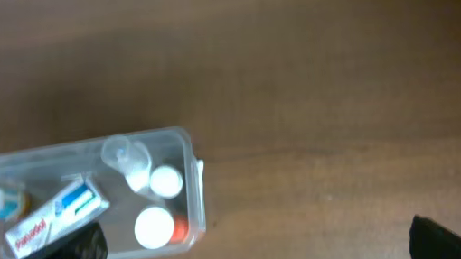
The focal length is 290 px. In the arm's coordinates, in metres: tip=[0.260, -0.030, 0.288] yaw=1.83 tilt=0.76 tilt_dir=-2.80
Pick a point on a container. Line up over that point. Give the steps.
Container: pixel (34, 171)
Spot straight below the gripper: (265, 233)
Offset right in the image ≈ -0.305 m
Offset up in the image ≈ 0.076 m
Image right, in the arm's axes = (cos(yaw), sin(yaw)) = (cos(1.83), sin(1.83)) = (-0.256, 0.967)
Image up, in the arm's axes = (-sin(yaw), cos(yaw)) = (-0.967, -0.256)
Move = offset right * image right + offset up * image up = -0.305 * (-0.256, 0.967) + 0.076 * (-0.967, -0.256) = (0.005, -0.314) m
New position = tip + move = (0.260, -0.030) + (0.005, -0.314) = (0.265, -0.344) m
Distance to move = sqrt(0.005^2 + (-0.314)^2) = 0.314 m
Lined up already (within 0.02 m)? 0.314 >= 0.02, so no
